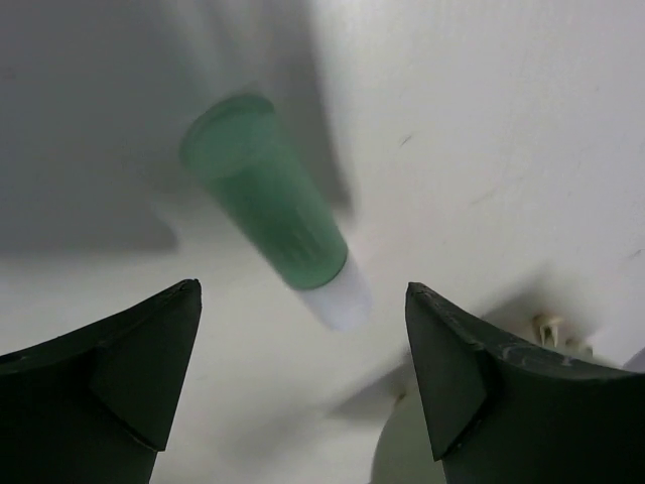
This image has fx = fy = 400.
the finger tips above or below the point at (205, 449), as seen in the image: above
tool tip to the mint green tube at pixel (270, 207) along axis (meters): 0.017
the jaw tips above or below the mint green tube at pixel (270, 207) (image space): below
